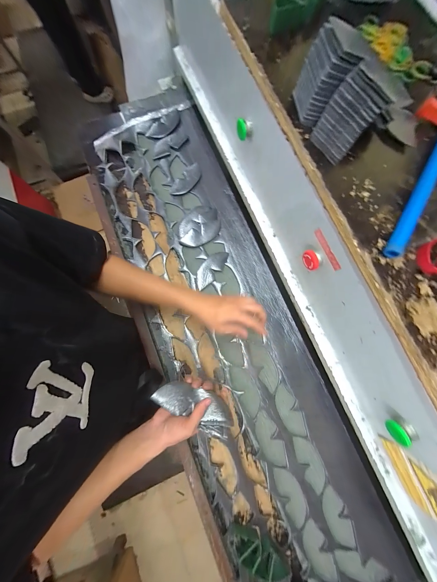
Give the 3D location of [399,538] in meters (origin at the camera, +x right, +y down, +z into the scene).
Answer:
(0.423, 0.577, 0.465)

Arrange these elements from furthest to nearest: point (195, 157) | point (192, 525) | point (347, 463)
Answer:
point (192, 525) > point (195, 157) > point (347, 463)

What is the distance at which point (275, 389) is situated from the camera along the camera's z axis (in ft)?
1.783

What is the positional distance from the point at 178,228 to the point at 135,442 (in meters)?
0.536

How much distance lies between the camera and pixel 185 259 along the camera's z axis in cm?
61.5

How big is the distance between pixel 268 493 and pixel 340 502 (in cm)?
18.2

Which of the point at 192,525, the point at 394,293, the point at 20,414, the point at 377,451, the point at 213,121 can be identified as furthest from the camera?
the point at 192,525

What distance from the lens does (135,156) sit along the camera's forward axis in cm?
71.0

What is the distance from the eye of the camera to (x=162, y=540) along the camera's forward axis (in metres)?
1.326

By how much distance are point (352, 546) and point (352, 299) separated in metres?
0.632

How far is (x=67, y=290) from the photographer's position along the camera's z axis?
28.0cm

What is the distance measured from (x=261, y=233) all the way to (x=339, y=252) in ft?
0.780

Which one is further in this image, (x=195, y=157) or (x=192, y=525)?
(x=192, y=525)

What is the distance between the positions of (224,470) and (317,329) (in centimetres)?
43.2

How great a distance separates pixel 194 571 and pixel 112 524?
608 mm

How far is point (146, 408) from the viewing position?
1.586ft

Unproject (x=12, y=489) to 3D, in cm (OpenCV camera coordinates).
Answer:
(-19.2, 18.5, 18.6)

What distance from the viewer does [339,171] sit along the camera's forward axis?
0.322 metres

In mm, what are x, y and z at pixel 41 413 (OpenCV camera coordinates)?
(-194, 134, 219)

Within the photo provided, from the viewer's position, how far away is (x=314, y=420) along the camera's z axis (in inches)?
20.82

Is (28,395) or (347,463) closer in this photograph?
(28,395)

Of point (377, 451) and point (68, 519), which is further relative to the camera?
point (377, 451)

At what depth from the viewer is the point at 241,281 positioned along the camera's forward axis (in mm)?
600
